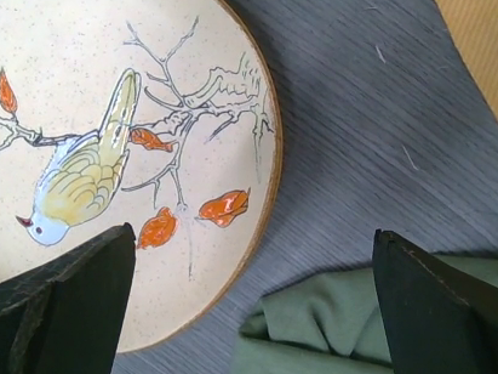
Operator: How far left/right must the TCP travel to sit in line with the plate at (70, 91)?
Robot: Left 8.7 centimeters
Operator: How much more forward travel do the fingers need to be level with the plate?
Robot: Approx. 9.5 centimeters
